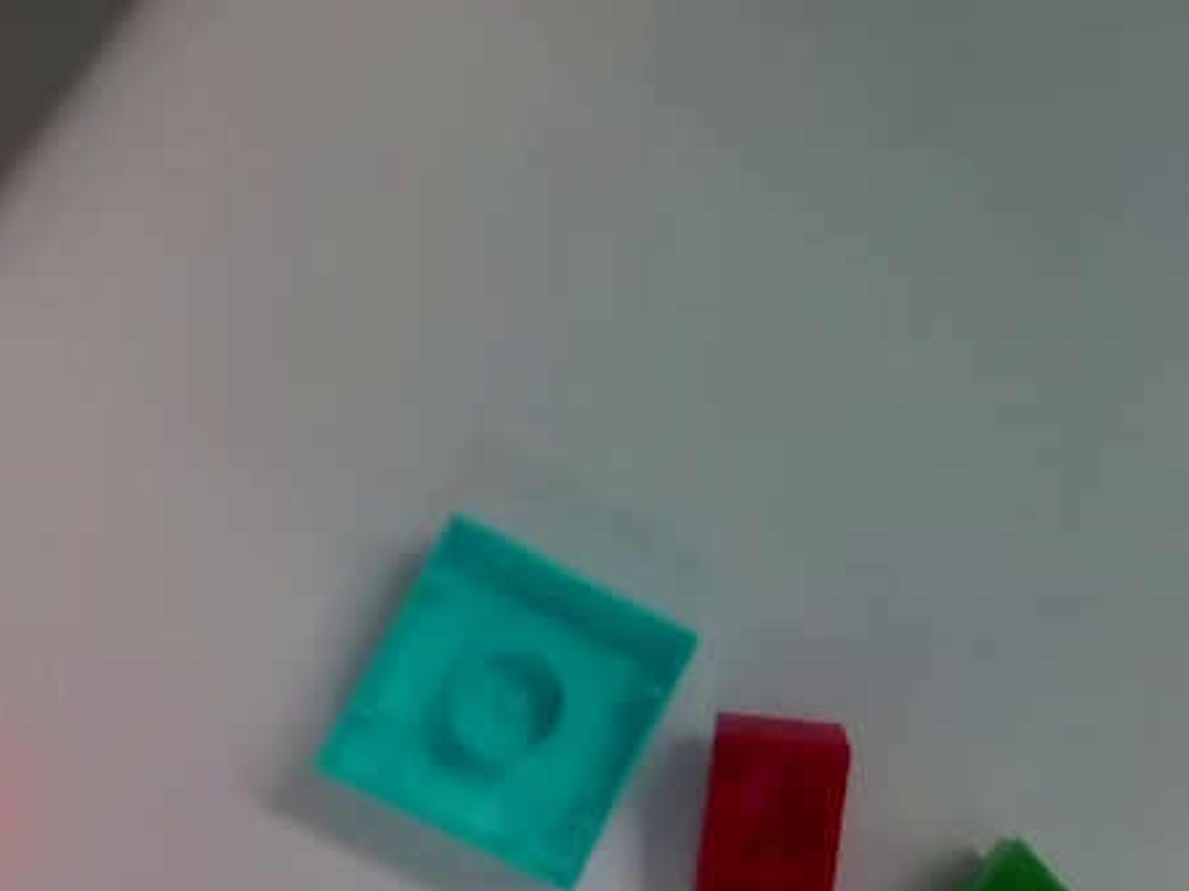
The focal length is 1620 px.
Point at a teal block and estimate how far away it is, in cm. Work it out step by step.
Location: (506, 706)
Edge pixels: (383, 639), (634, 767)
Span in pixels = √((634 - 383)² + (767 - 639)²) = 282 px
True span ≈ 3.1 cm
Depth = focal length · true span / span in pixels = 1620 · 3.1 / 282 = 17.8 cm
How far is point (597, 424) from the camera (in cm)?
19.6
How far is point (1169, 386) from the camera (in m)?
0.205
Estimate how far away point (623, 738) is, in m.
0.182
